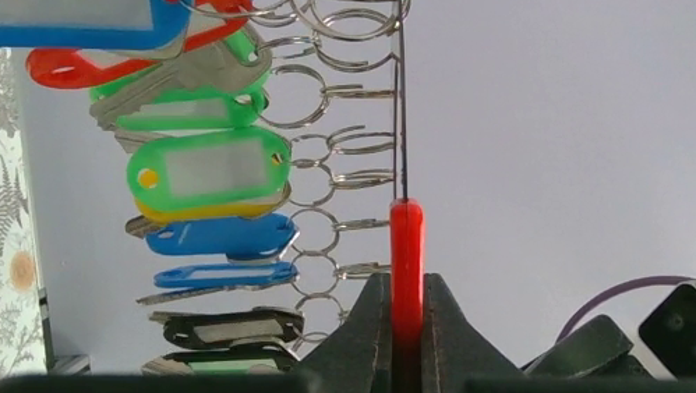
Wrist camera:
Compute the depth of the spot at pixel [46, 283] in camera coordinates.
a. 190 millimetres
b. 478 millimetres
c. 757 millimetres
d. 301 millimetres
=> c. 757 millimetres
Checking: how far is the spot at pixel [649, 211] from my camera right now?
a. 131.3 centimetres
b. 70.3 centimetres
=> b. 70.3 centimetres
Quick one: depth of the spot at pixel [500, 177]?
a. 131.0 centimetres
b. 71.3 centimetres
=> b. 71.3 centimetres
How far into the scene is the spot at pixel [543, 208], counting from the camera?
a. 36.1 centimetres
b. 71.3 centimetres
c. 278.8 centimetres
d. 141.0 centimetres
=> b. 71.3 centimetres
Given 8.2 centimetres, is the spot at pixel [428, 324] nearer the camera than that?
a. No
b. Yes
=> a. No
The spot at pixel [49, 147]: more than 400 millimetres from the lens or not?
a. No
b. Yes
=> b. Yes
